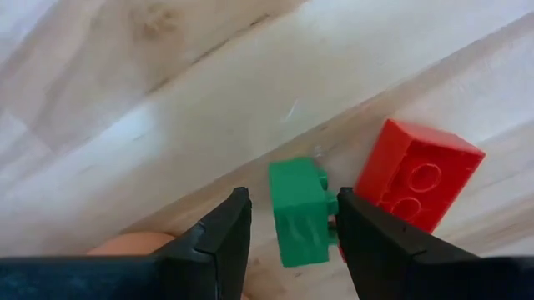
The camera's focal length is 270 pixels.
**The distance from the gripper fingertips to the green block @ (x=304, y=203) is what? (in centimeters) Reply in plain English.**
Something like 1.8 cm.

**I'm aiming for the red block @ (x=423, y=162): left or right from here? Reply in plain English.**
I'd say right.

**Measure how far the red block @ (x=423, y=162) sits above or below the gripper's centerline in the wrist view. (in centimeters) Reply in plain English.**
Shift 1.8 cm up to line up.

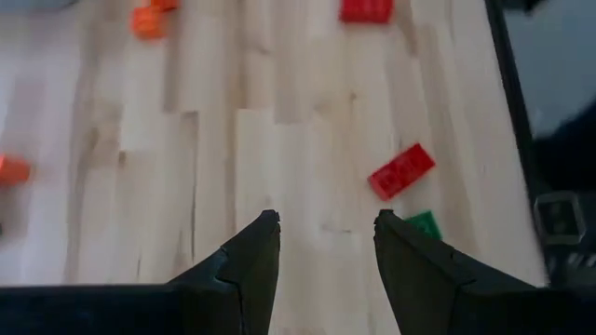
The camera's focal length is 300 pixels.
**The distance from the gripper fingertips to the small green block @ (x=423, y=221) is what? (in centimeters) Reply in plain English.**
Something like 22.2 cm.

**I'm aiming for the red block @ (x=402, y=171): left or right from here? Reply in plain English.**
I'd say right.

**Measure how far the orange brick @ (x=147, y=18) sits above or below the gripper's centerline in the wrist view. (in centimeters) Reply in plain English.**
Shift 10.4 cm up to line up.

